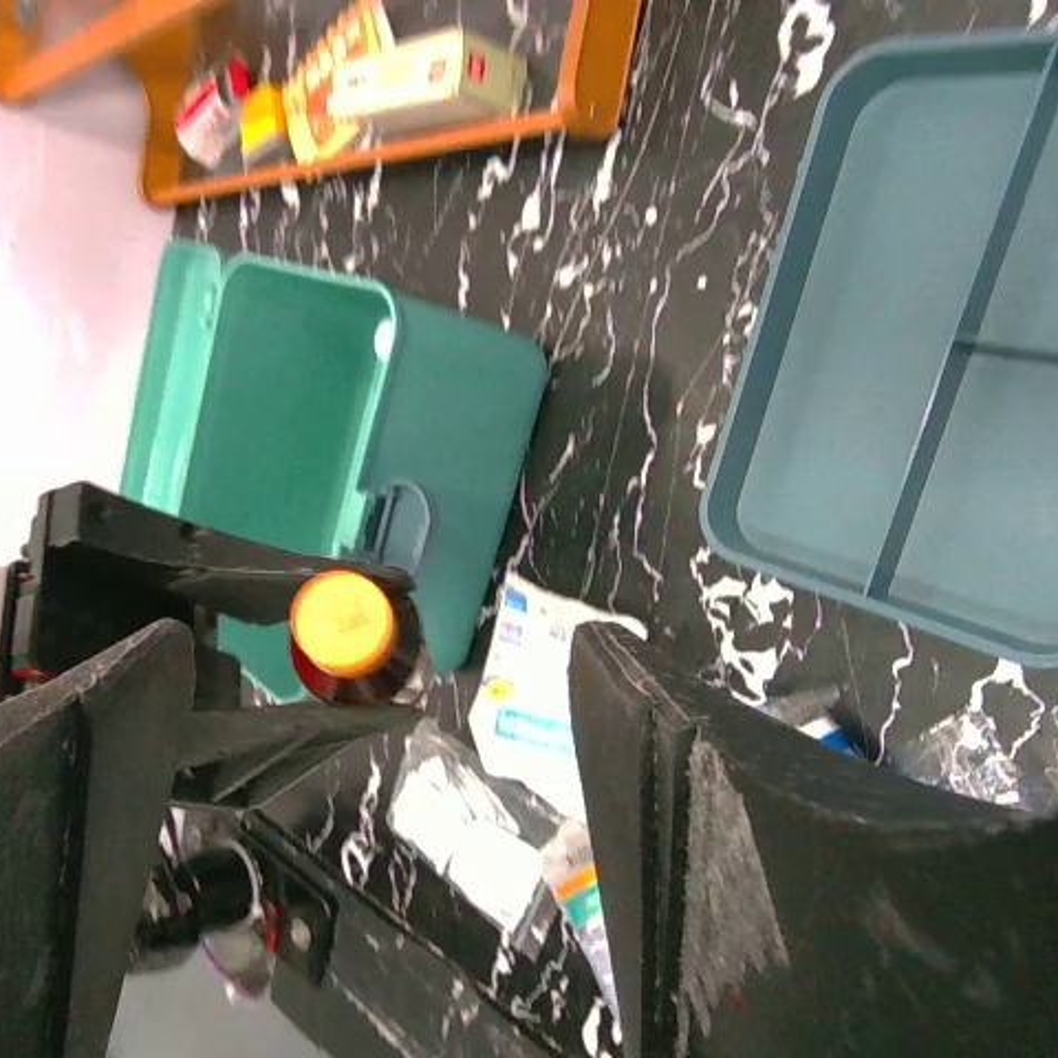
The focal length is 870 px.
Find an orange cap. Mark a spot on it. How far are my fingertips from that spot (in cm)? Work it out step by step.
Where the fingertips would meet: pixel (379, 635), depth ≈ 14.9 cm
Orange cap: pixel (340, 618), depth ≈ 25.6 cm
Forward = object depth − fingertip depth = 25.6 − 14.9 = 10.7 cm
Right of the fingertips ≈ -1.7 cm
Down from the fingertips ≈ 0.7 cm
Distance = √(forward² + right² + down²) = √(10.7² + (-1.7)² + 0.7²) = 10.9 cm
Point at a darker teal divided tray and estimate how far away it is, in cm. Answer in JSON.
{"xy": [922, 461], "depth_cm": 34.3}
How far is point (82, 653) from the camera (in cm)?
27.0
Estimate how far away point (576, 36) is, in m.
0.420
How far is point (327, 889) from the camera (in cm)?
61.2
